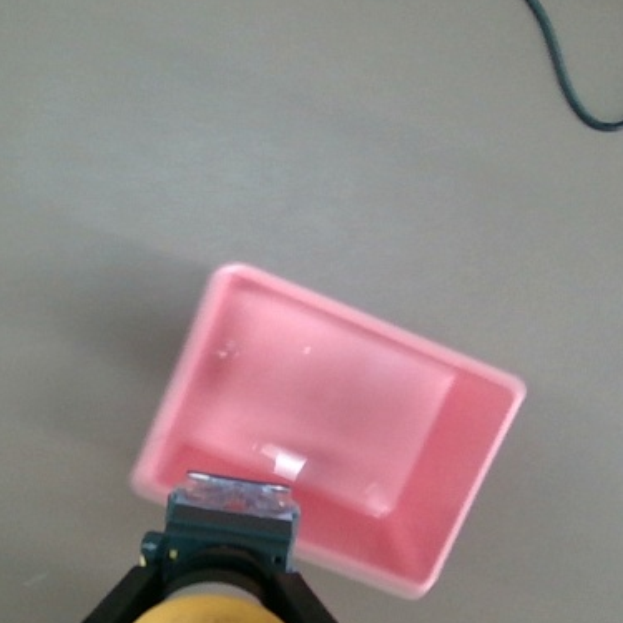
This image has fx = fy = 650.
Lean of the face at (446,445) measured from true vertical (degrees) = 4°
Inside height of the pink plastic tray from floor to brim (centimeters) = 6.7cm
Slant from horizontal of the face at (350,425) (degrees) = 0°
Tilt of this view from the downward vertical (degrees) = 6°
